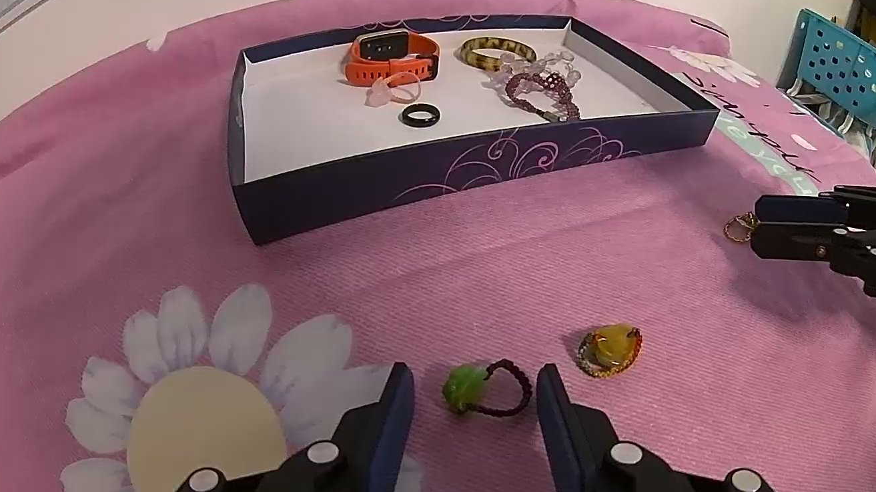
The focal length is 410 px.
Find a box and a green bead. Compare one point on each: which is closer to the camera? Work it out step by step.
Box: pixel (351, 172), depth ≈ 15.4 cm
Green bead: pixel (466, 383), depth ≈ 11.9 cm
Comparison: 11.9 < 15.4
Closer to the camera: green bead
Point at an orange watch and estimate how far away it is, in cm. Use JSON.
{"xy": [369, 49], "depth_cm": 26.7}
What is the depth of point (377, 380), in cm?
12.8
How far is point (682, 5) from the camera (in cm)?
46.5
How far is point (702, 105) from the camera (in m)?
0.246
